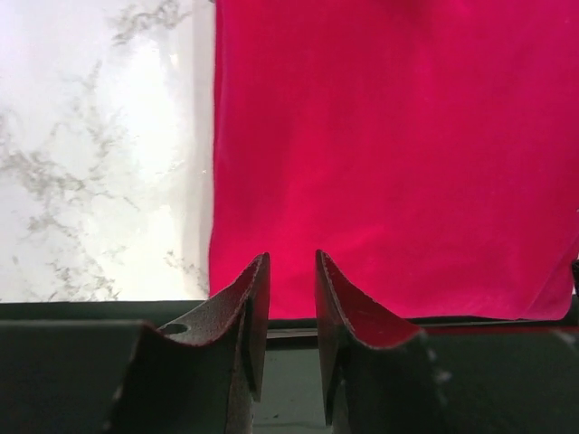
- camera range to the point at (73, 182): 18.0 centimetres.
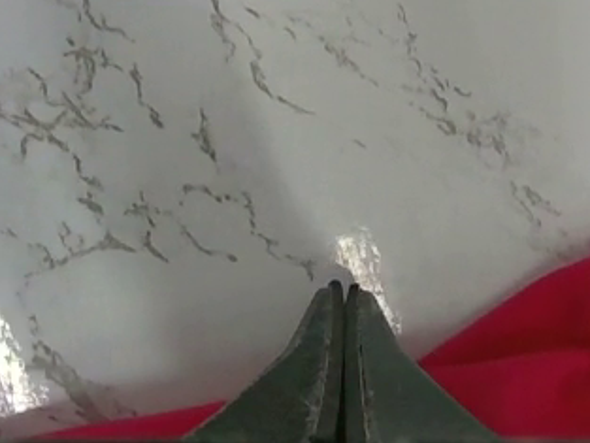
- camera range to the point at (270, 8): 14.5 centimetres.
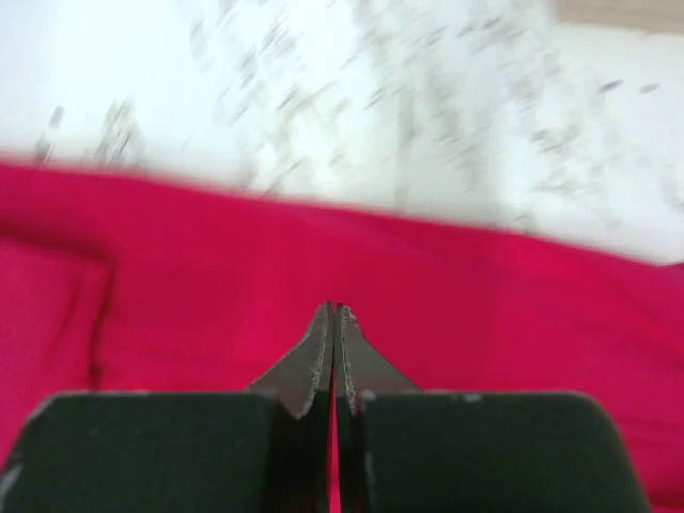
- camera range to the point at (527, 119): 24.3 centimetres.
